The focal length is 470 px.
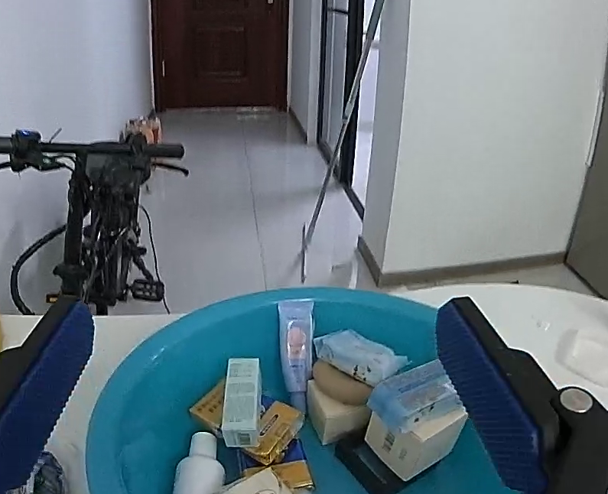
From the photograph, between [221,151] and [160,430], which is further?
[221,151]

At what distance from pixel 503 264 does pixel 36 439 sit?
213.9 cm

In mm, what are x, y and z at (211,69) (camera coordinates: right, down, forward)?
(-824, -1575, 3936)

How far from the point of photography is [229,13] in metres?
3.683

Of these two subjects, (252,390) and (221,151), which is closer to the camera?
(252,390)

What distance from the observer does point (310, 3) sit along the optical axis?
308.7 cm

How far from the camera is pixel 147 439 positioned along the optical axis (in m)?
0.337

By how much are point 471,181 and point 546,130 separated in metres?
0.393

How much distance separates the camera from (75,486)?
339 millimetres

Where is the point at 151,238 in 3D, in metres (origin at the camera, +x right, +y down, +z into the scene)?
(-0.724, -0.030, 2.168)

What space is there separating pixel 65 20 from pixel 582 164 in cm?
229.1

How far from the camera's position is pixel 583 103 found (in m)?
1.647

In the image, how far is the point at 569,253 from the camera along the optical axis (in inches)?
78.36

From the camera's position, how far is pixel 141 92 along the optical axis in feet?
11.022

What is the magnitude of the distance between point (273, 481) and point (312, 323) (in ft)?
0.572

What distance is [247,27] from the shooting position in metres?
3.776

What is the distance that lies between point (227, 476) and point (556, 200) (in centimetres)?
195.5

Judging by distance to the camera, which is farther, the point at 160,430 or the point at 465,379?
the point at 160,430

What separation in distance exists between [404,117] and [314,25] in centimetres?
187.5

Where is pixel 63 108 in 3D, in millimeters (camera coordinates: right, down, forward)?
(-967, -536, 1654)

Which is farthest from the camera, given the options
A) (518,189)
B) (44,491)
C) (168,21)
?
(168,21)

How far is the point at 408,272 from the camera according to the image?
1937 millimetres

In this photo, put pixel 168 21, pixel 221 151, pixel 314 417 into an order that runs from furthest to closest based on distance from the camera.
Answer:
pixel 168 21
pixel 221 151
pixel 314 417
